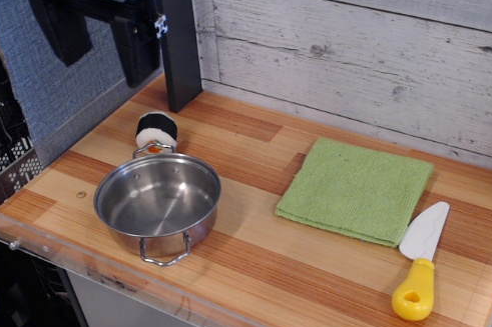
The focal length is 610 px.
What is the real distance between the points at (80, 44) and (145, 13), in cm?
8.1
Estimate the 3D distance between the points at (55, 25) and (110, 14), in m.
0.047
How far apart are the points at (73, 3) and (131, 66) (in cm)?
5.1
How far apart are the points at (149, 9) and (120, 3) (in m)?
0.028
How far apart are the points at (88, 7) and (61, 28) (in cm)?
3.4
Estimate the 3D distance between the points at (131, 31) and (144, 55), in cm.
3.2
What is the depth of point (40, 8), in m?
0.369
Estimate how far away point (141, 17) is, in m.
0.346
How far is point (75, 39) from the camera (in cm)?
39.8
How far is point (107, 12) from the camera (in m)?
0.356
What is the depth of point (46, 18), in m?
0.373
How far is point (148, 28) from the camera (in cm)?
34.8
